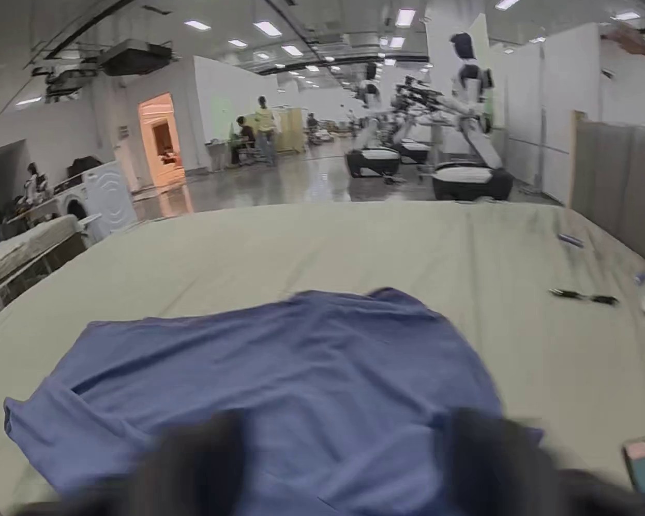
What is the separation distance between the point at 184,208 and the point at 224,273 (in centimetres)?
370.0

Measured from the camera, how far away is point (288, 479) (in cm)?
21.4

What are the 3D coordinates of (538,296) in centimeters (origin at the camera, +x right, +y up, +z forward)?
(37.0, -5.9, 41.3)

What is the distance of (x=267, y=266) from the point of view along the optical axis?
62.4cm

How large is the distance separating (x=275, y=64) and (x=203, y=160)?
3.268 meters

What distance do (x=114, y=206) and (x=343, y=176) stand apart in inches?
119.70

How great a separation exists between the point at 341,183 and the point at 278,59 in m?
5.697

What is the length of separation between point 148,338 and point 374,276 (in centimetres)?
41.4

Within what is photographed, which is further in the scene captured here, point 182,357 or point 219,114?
point 219,114

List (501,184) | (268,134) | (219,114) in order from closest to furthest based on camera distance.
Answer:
(501,184), (268,134), (219,114)

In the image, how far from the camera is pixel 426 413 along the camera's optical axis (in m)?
0.250

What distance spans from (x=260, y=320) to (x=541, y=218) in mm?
871

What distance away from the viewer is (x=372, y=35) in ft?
21.135

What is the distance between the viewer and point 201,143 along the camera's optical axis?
6730 millimetres

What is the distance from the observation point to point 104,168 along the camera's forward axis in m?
2.299

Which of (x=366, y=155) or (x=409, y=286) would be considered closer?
(x=409, y=286)

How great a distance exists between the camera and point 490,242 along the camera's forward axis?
62.4 centimetres

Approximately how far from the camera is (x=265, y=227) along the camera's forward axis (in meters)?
0.882

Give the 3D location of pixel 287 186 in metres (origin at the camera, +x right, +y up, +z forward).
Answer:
(-0.488, 1.004, 4.046)

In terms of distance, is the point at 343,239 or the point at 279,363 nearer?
the point at 279,363

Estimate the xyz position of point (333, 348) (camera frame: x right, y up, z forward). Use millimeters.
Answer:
(13, -113, 357)

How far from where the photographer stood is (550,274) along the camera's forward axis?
18.35 inches

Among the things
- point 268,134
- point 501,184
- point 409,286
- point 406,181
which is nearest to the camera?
point 409,286
